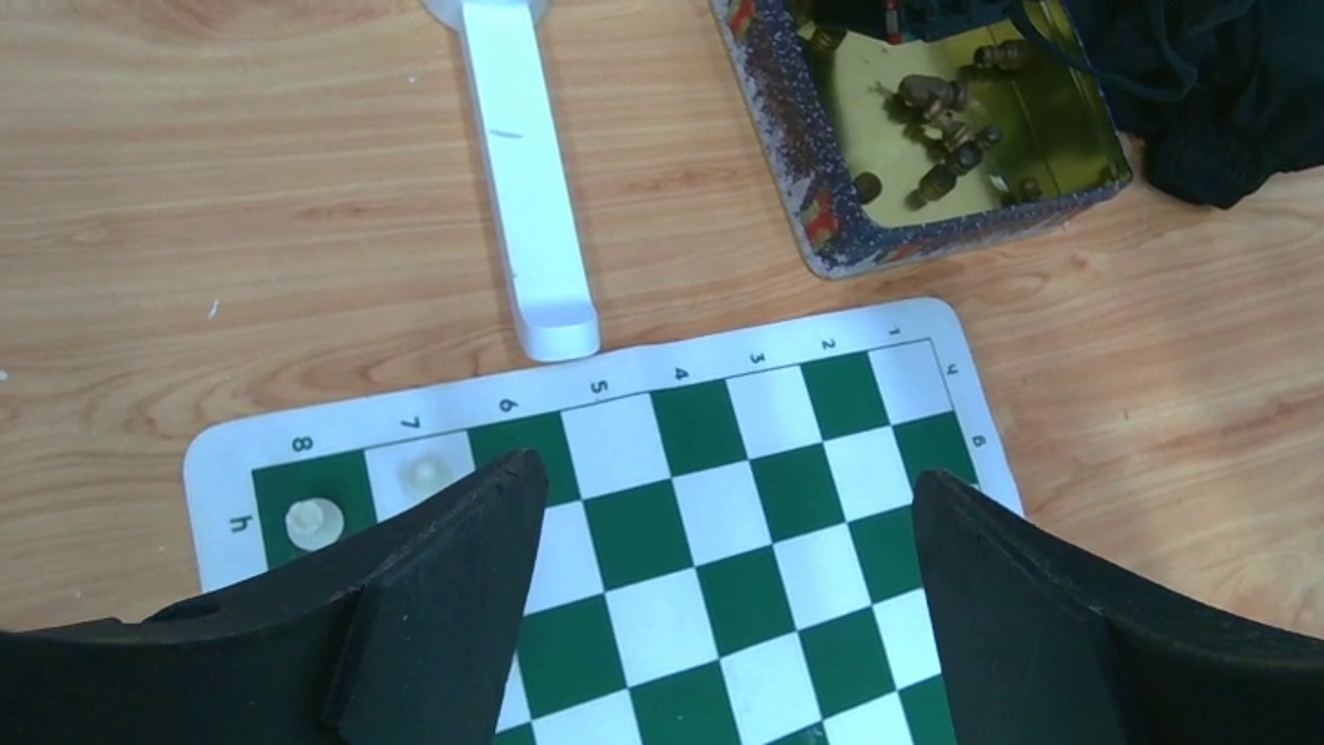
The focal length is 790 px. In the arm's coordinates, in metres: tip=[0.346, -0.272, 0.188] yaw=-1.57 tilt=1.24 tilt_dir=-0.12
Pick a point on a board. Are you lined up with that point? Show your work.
Board: at (724, 675)
Going straight down, the gripper lands at: (585, 571)
Offset right in the image ≈ 0.058 m
Offset up in the image ≈ -0.037 m
Image right, in the arm's axes = (cos(yaw), sin(yaw)) = (cos(-1.57), sin(-1.57)) = (0.001, -1.000)
Image up, in the arm's axes = (-sin(yaw), cos(yaw)) = (1.000, 0.001)
Move = offset right * image right + offset up * image up = 0.058 * (0.001, -1.000) + (-0.037) * (1.000, 0.001) = (-0.037, -0.058) m
Target = tip + move = (0.346, -0.272) + (-0.037, -0.058) = (0.309, -0.330) m
Distance to move = sqrt((-0.037)^2 + (-0.058)^2) = 0.069 m
Lined up (within 0.02 m)? 0.069 >= 0.02, so no
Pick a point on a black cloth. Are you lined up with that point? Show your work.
Black cloth: at (1274, 71)
Going straight down, the gripper lands at: (585, 571)
Offset right in the image ≈ 0.323 m
Offset up in the image ≈ 0.264 m
Image right, in the arm's axes = (cos(yaw), sin(yaw)) = (cos(-1.57), sin(-1.57)) = (0.001, -1.000)
Image up, in the arm's axes = (-sin(yaw), cos(yaw)) = (1.000, 0.001)
Move = offset right * image right + offset up * image up = 0.323 * (0.001, -1.000) + 0.264 * (1.000, 0.001) = (0.264, -0.323) m
Target = tip + move = (0.346, -0.272) + (0.264, -0.323) = (0.610, -0.595) m
Distance to move = sqrt(0.264^2 + (-0.323)^2) = 0.417 m
Lined up (within 0.02 m)? 0.417 >= 0.02, so no
